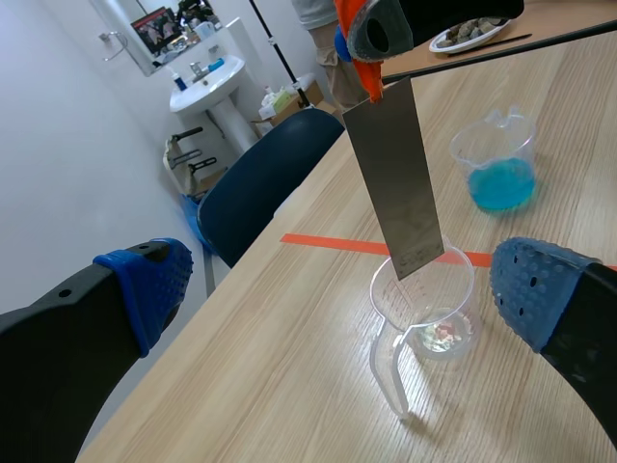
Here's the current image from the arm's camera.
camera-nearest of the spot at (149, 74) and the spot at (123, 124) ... The spot at (123, 124)
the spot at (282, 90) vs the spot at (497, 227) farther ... The spot at (282, 90)
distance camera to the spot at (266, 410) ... 424 mm
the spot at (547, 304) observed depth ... 83 mm
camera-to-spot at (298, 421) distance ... 396 mm
